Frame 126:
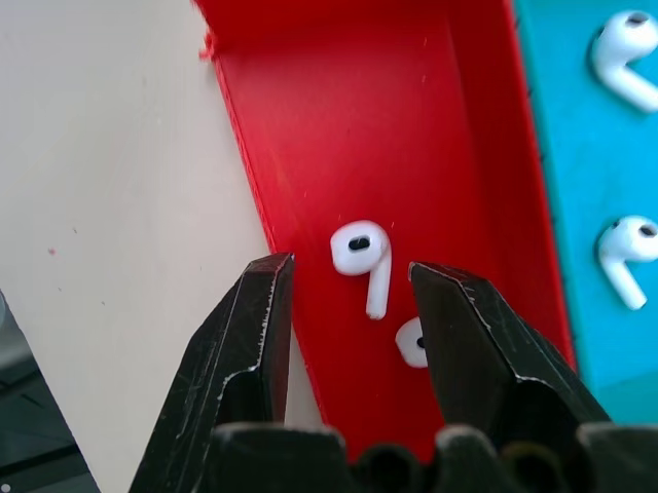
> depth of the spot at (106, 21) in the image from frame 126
Approximately 122 millimetres
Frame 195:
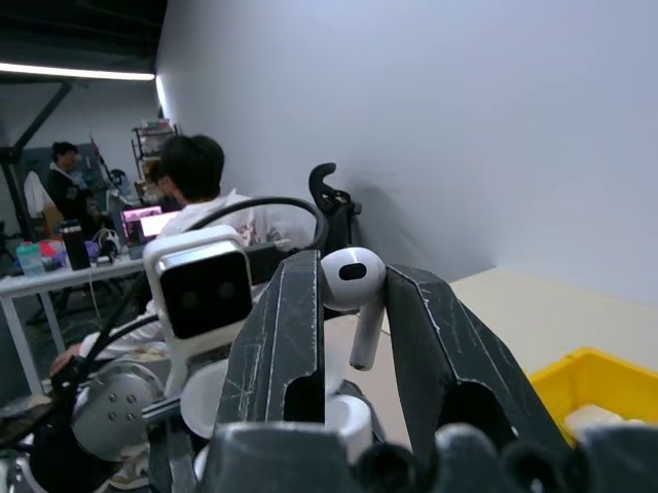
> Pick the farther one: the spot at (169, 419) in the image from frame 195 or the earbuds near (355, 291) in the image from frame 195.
The spot at (169, 419) in the image from frame 195
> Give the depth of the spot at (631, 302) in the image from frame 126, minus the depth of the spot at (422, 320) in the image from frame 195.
60 millimetres
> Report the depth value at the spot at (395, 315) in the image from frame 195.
Approximately 94 millimetres
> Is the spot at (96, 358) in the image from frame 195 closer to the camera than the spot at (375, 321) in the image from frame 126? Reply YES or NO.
NO
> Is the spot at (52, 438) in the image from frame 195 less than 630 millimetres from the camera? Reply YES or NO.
YES
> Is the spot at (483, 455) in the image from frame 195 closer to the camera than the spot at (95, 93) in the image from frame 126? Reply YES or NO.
YES
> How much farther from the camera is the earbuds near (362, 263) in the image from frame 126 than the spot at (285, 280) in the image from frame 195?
42 millimetres
